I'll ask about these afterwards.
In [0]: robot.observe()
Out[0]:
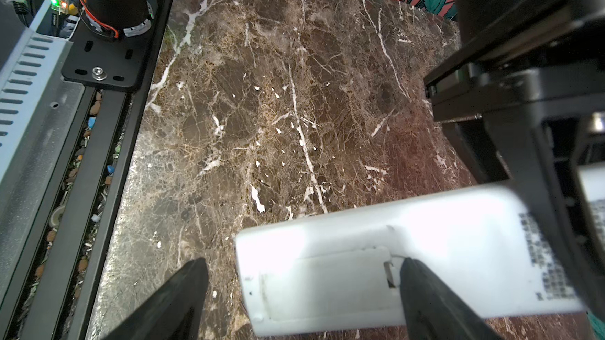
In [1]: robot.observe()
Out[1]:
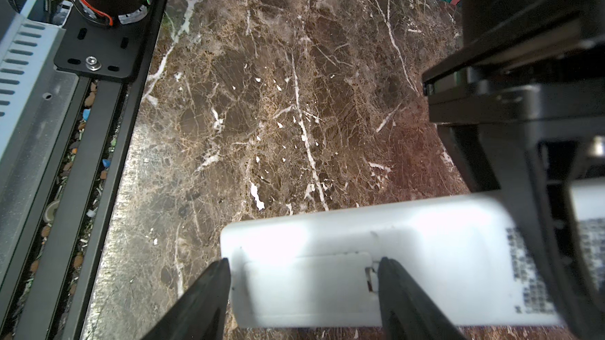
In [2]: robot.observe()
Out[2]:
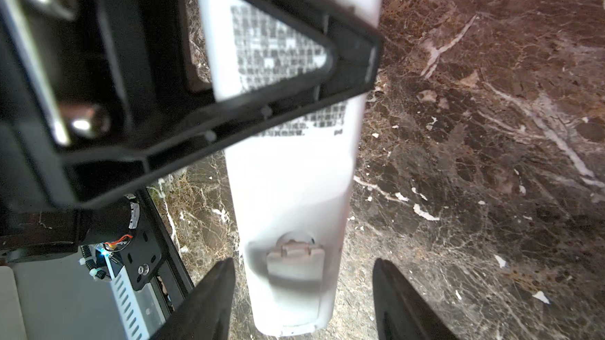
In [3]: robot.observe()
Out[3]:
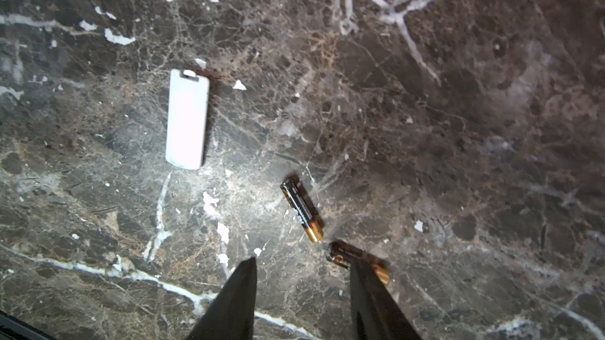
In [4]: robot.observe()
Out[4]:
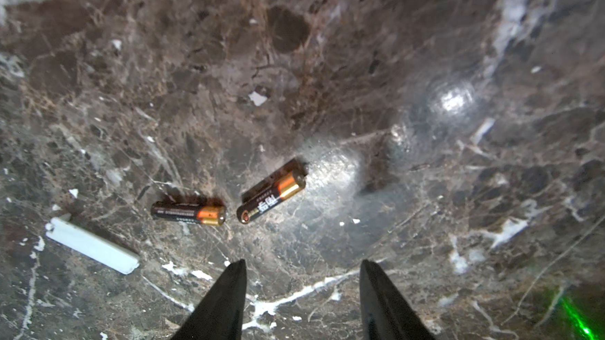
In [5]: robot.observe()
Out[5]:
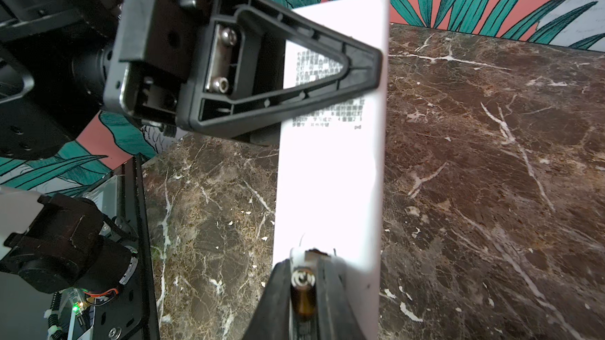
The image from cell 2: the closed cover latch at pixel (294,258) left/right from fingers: 2mm left
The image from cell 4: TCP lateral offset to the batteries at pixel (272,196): 13mm left
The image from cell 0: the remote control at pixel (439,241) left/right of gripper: right
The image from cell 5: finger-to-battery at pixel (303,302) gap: 18mm
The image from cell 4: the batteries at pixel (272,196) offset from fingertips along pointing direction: 29mm
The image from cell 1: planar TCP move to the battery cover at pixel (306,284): 3mm right, then 10mm down
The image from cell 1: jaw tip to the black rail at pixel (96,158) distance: 249mm
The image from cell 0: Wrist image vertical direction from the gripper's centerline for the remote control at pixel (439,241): up
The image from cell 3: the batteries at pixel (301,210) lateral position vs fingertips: 2mm right
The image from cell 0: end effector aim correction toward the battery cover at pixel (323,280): 11mm right, then 9mm down
